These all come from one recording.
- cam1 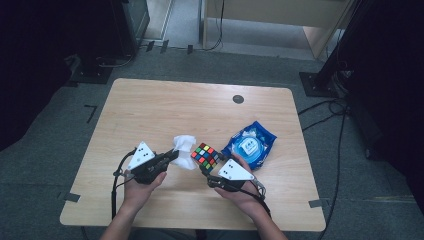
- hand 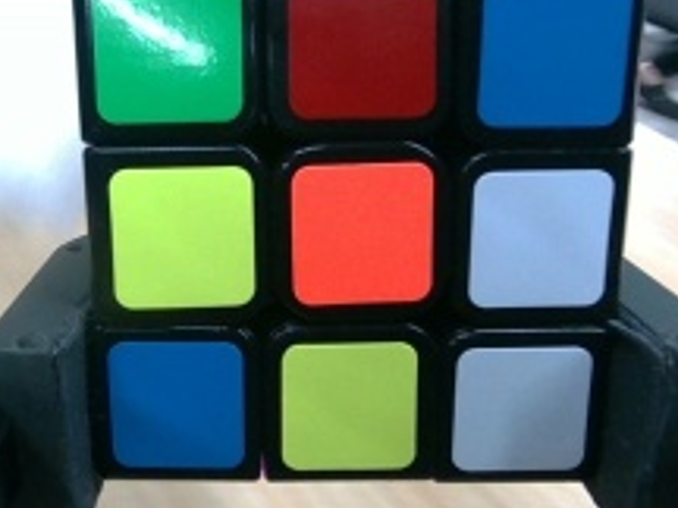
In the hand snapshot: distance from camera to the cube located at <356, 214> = 7 centimetres
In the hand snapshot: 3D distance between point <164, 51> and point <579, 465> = 7 centimetres
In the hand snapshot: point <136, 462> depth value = 8 centimetres
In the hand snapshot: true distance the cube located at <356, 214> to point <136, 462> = 4 centimetres
